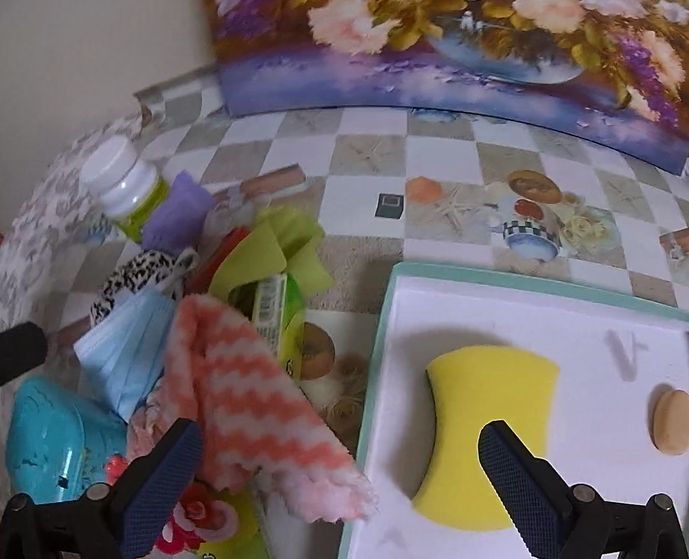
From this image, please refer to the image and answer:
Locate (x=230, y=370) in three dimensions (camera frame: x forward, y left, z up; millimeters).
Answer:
(150, 55, -43)

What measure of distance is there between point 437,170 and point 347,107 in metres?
0.14

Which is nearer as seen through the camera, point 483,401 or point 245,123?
point 483,401

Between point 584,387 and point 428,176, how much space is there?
20.3 centimetres

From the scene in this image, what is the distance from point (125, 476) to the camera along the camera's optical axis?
60mm

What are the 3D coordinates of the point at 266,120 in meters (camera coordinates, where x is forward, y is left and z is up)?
(0.342, 0.086, 0.183)

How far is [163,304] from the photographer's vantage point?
0.643 feet

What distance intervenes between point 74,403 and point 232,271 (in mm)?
124

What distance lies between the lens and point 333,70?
0.30 m

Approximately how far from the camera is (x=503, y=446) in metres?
0.08

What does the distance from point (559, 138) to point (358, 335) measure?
1.012ft

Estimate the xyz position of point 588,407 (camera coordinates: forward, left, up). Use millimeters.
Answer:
(163, -162, -78)

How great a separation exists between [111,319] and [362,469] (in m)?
0.19

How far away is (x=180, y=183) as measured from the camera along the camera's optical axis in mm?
238

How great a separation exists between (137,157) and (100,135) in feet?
1.30

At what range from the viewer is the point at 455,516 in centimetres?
12.4

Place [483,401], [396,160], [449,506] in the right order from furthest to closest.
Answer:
[396,160] > [483,401] > [449,506]

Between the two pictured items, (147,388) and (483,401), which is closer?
(483,401)

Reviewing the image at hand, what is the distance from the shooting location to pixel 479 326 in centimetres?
20.0

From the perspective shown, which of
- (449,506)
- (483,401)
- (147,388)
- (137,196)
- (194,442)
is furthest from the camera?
(137,196)

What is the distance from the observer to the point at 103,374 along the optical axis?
0.18m

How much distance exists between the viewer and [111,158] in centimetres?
18.9

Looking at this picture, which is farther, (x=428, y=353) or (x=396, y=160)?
(x=396, y=160)
